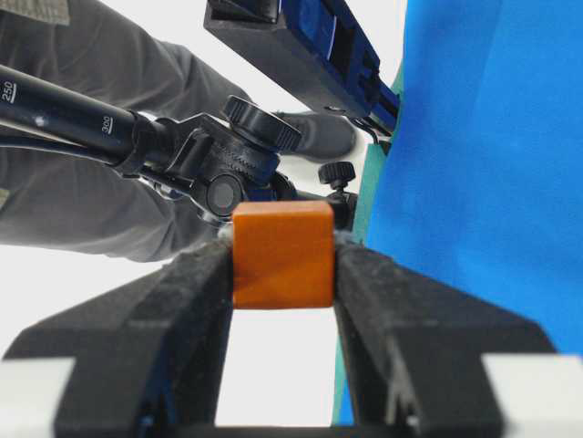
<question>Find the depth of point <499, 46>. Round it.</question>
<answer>~0.39 m</answer>
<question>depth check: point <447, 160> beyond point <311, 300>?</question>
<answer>yes</answer>
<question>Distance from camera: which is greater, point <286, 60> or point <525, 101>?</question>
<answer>point <525, 101></answer>
